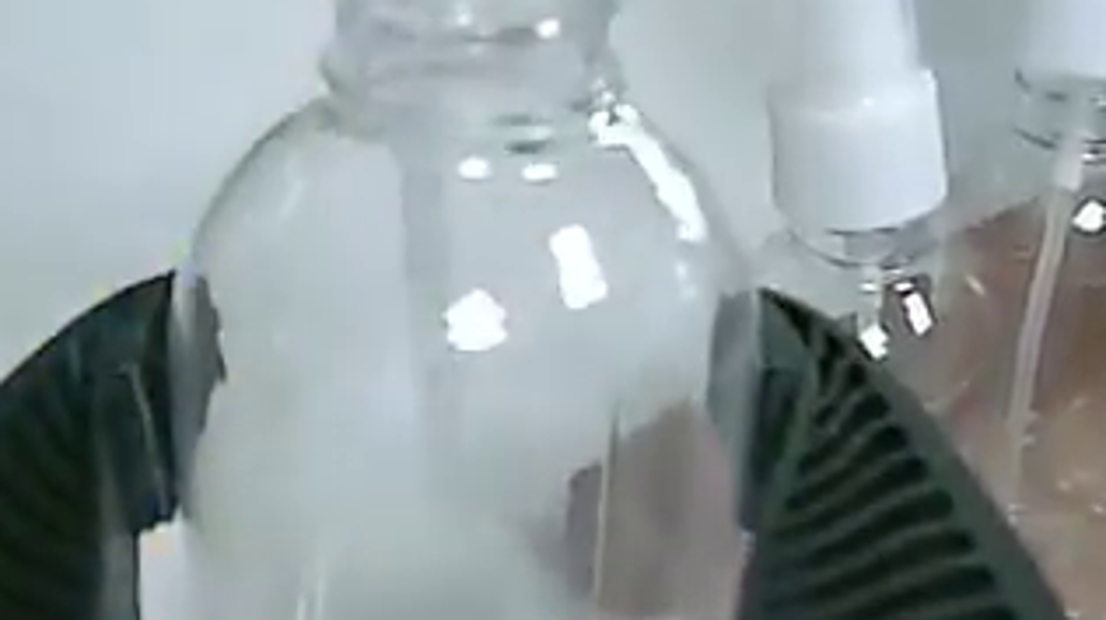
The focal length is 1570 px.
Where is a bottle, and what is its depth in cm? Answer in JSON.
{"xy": [463, 313], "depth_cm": 11.7}
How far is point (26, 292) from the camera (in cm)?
40.7
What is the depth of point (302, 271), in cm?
11.9
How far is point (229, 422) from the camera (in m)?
0.12
